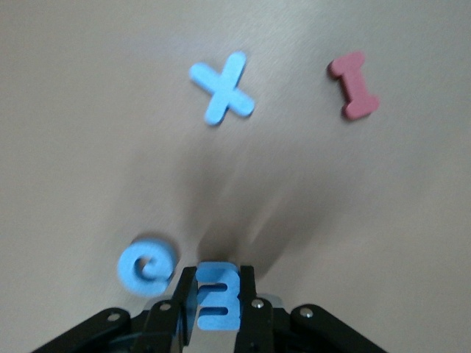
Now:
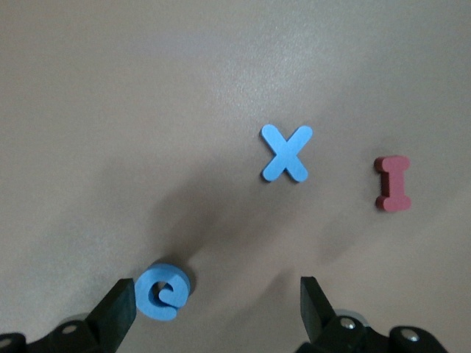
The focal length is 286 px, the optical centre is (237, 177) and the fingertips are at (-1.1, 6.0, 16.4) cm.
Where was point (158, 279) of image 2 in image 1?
[137, 255]
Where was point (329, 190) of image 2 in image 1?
[285, 115]
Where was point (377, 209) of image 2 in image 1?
[345, 120]
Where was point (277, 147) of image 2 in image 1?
[212, 85]
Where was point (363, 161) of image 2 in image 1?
[314, 71]
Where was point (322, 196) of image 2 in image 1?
[279, 124]
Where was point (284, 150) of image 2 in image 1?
[221, 85]
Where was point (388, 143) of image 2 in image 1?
[338, 43]
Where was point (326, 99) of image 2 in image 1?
[251, 16]
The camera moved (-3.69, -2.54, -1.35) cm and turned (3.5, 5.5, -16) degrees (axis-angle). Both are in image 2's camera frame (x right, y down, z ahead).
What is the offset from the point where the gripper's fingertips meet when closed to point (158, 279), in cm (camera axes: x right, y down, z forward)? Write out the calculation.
In image 1: (137, 255)
Lens distortion: small
With the camera's turn undone = (137, 255) rotated by (-3.5, -5.5, 16) degrees = (82, 241)
Disparity in x = 82 − 158 = -76 px
Pixels from centre = 82 − 237 = -155 px
Depth = (focal length × move right − pixels from centre × move ahead) ÷ disparity = (286 × (-3.69) − (-155) × (-1.35)) ÷ (-76) = (-1055.34 − 209.25) ÷ (-76) = -1264.59 ÷ (-76) = 16.6 cm
Right of the camera = (x − centre x) × depth ÷ focal length = (158 − 237) × 16.6 ÷ 286 = -4.6 cm
Down from the camera = (y − centre y) × depth ÷ focal length = (279 − 177) × 16.6 ÷ 286 = 5.9 cm
Offset = (right, down, depth) − fingertips = (-4.6, 5.9, 16.6) − (-1.1, 6.0, 16.4) = (-3.5, -0.1, 0.2) cm
Would the fingertips close on that exact spot? maybe
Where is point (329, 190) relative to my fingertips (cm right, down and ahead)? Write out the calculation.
In image 1: (285, 115)
Lens distortion: small
With the camera's turn undone = (285, 115) rotated by (-3.5, -5.5, 16) degrees = (270, 145)
Disparity in x = 270 − 329 = -59 px
Pixels from centre = 270 − 237 = 33 px
Depth = (focal length × move right − pixels from centre × move ahead) ÷ disparity = (286 × (-3.69) − 33 × (-1.35)) ÷ (-59) = (-1055.34 − (-44.55)) ÷ (-59) = -1010.79 ÷ (-59) = 17.1 cm
Right of the camera = (x − centre x) × depth ÷ focal length = (329 − 237) × 17.1 ÷ 286 = 5.5 cm
Down from the camera = (y − centre y) × depth ÷ focal length = (190 − 177) × 17.1 ÷ 286 = 0.8 cm
Offset = (right, down, depth) − fingertips = (5.5, 0.8, 17.1) − (-1.1, 6.0, 16.4) = (6.6, -5.2, 0.7) cm
Would the fingertips close on that exact spot? no
